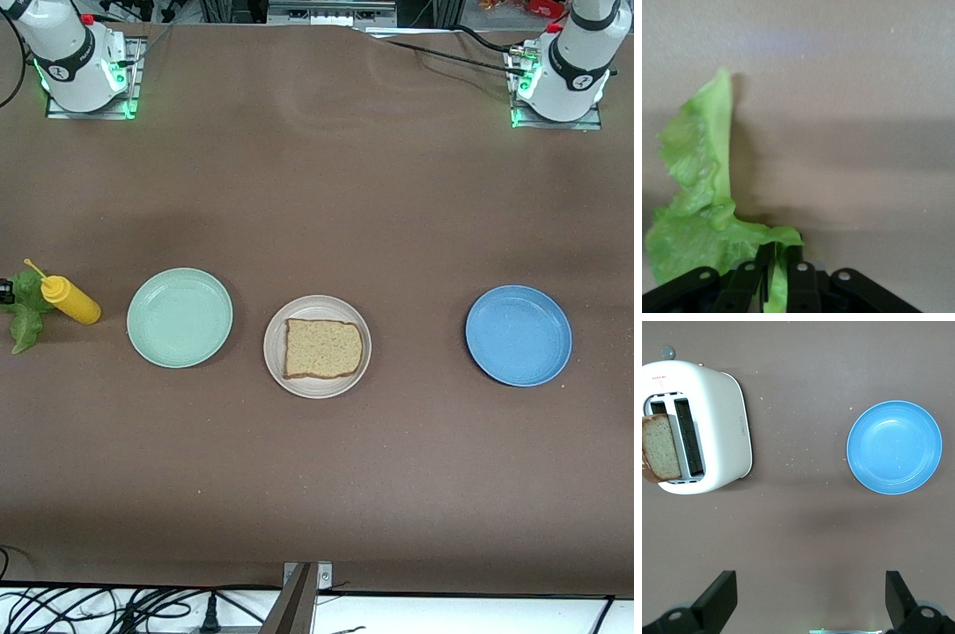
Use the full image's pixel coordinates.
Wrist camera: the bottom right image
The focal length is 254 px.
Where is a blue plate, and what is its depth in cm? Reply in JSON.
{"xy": [894, 447], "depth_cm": 54.9}
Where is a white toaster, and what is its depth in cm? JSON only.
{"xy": [722, 419], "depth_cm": 44.7}
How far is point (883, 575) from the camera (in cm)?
63.1
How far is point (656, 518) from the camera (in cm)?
64.4
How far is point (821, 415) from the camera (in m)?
0.551
